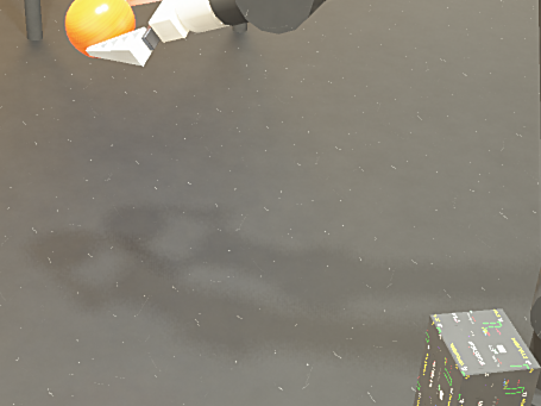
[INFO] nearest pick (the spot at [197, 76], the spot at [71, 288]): the spot at [71, 288]
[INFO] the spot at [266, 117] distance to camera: 5.0 ft
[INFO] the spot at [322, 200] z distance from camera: 4.3 ft
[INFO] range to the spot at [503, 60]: 5.8 ft
